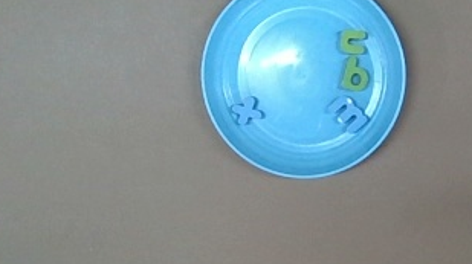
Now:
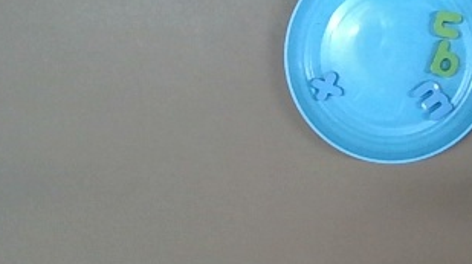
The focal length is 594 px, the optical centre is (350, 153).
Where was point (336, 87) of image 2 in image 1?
[256, 111]
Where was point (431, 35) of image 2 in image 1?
[340, 53]
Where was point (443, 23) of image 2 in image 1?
[349, 41]
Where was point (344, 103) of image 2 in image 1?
[265, 125]
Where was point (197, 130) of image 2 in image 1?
[130, 164]
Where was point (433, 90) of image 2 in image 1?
[346, 105]
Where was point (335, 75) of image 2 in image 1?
[254, 99]
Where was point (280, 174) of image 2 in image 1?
[212, 199]
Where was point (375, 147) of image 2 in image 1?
[298, 164]
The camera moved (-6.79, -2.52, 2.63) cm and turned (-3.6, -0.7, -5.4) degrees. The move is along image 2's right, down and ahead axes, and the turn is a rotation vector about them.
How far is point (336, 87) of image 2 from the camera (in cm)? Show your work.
In image 1: (256, 111)
Lens distortion: small
Without the rotation = (256, 111) rotated by (3.6, 0.7, 5.4) degrees = (269, 65)
Shift in x = 269 - 336 = -67 px
Pixels from centre = 269 - 350 = -81 px
Depth = (focal length · move right - pixels from centre · move ahead) / shift = (594 · (-6.79) - (-81) · 2.63) / (-67) = (-4033.26 - (-213.03)) / (-67) = -3820.23 / (-67) = 57.0 cm
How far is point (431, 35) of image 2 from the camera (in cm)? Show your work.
In image 1: (340, 53)
Lens distortion: small
Without the rotation = (340, 53) rotated by (3.6, 0.7, 5.4) degrees = (359, 14)
Shift in x = 359 - 431 = -72 px
Pixels from centre = 359 - 350 = 9 px
Depth = (focal length · move right - pixels from centre · move ahead) / shift = (594 · (-6.79) - 9 · 2.63) / (-72) = (-4033.26 - 23.67) / (-72) = -4056.93 / (-72) = 56.3 cm
